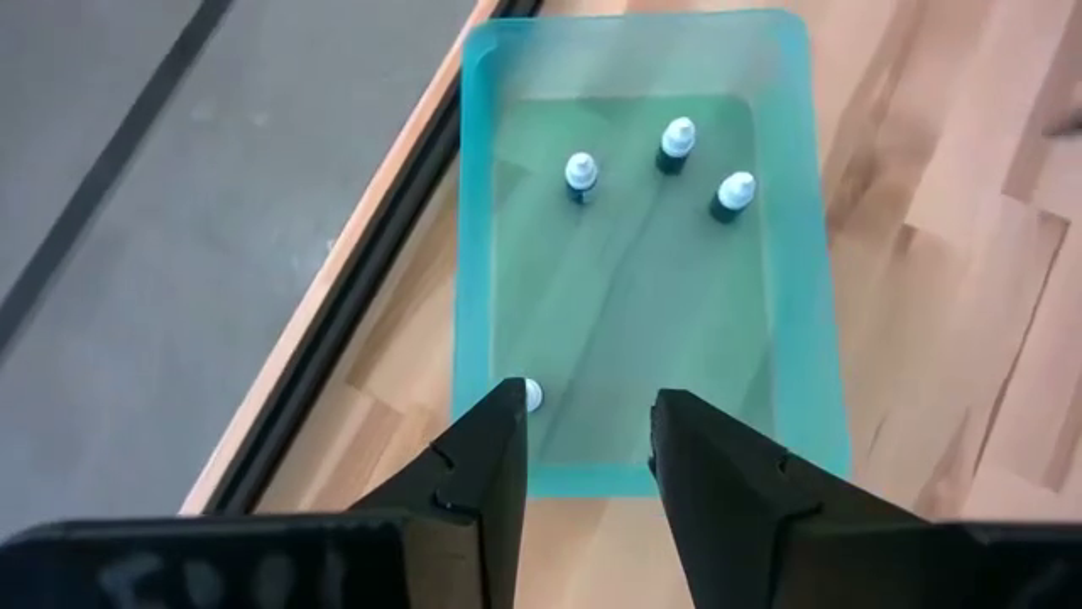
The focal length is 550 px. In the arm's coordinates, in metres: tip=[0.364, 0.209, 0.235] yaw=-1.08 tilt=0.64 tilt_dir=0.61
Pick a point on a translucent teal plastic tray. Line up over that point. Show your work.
Translucent teal plastic tray: at (629, 298)
Where the gripper would land: (597, 449)
Error right in the picture ≈ 0.022 m
Error up in the picture ≈ 0.089 m
Picture right, in the arm's axes = (cos(yaw), sin(yaw)) = (cos(-1.08), sin(-1.08)) = (0.471, -0.882)
Picture up, in the arm's axes = (-sin(yaw), cos(yaw)) = (0.882, 0.471)
Move = error right × picture right + error up × picture up = 0.022 × (0.471, -0.882) + 0.089 × (0.882, 0.471) = (0.089, 0.023) m
Target = tip + move = (0.364, 0.209) + (0.089, 0.023) = (0.453, 0.232) m
Distance to move = √(0.089² + 0.023²) = 0.092 m
Lined up before the move (within 0.02 m)? 0.092 ≥ 0.02, so no
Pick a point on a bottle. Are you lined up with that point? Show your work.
Bottle: at (678, 136)
Where the gripper would land: (597, 449)
Error right in the picture ≈ 0.051 m
Error up in the picture ≈ 0.169 m
Picture right, in the arm's axes = (cos(yaw), sin(yaw)) = (cos(-1.08), sin(-1.08)) = (0.471, -0.882)
Picture up, in the arm's axes = (-sin(yaw), cos(yaw)) = (0.882, 0.471)
Move = error right × picture right + error up × picture up = 0.051 × (0.471, -0.882) + 0.169 × (0.882, 0.471) = (0.173, 0.035) m
Target = tip + move = (0.364, 0.209) + (0.173, 0.035) = (0.537, 0.244) m
Distance to move = √(0.173² + 0.035²) = 0.177 m
Lined up (within 0.02 m)? 0.177 ≥ 0.02, so no
